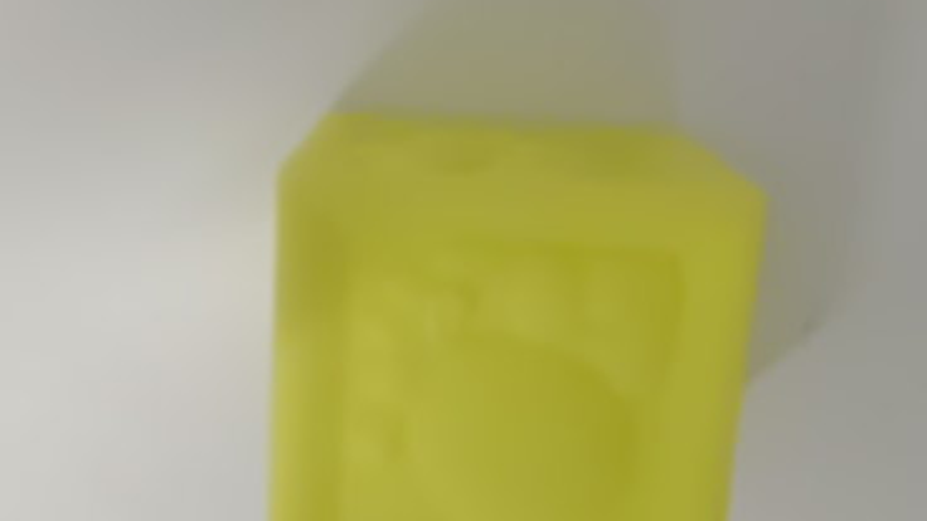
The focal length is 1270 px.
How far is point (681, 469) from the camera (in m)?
0.147
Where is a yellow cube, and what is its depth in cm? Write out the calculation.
Location: (515, 303)
Opposite edges: (278, 351), (743, 385)
Size in pixels = √((743 − 278)² + (385 − 351)²) = 466 px
Real size ≈ 5.3 cm
Depth = focal length × real size / size in pixels = 1270 × 5.3 / 466 = 14.4 cm
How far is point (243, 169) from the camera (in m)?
0.190
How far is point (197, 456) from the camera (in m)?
0.203
